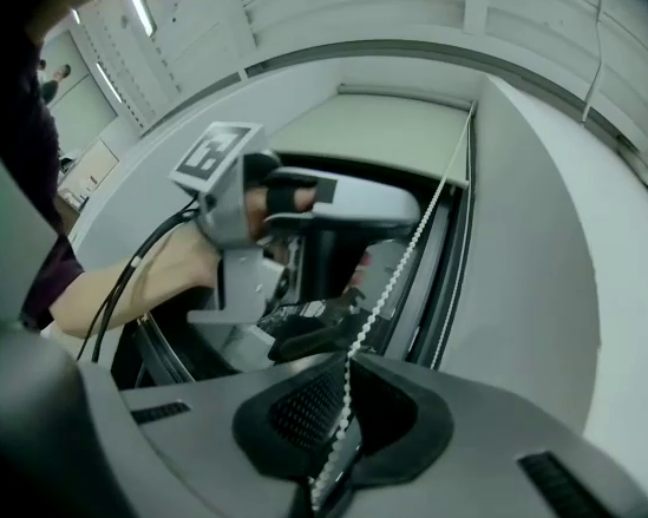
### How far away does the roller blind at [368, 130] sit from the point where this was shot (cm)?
55.5cm

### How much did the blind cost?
The photo can't tell.

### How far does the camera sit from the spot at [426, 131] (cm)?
50.8cm

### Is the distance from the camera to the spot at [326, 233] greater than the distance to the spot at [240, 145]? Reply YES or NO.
YES

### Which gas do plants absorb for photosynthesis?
Carbon dioxide.

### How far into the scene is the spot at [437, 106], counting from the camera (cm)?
62.7cm

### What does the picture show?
A wide-angle view of someone's arm with a hand-held gripper device near a window with a pale blind and a white beaded chain.

